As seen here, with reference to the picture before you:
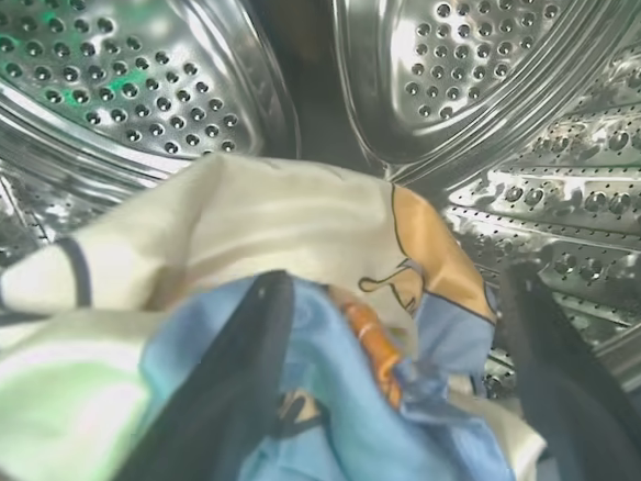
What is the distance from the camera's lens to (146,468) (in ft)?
0.230

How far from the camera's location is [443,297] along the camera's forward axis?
17.2 cm

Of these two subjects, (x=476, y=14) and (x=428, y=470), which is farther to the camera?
(x=476, y=14)

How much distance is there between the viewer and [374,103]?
384 mm

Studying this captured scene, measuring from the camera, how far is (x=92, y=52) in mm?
365

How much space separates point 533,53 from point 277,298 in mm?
321

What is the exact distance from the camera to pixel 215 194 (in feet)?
0.547

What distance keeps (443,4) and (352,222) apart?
0.239m

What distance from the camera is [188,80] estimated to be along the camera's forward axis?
1.238 ft

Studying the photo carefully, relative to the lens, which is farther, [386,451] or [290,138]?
[290,138]

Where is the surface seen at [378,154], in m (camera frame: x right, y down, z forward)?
(0.044, -0.065, 0.404)

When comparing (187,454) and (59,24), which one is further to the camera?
(59,24)

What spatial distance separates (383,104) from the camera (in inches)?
15.14

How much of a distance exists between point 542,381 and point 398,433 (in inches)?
1.45

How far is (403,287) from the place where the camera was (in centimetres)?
16.7

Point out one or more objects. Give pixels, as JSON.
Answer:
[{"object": "clothes", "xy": [170, 286]}]

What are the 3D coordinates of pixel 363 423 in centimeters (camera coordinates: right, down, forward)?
(0.9, 3.5, 10.4)

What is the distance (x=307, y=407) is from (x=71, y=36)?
1.104 feet
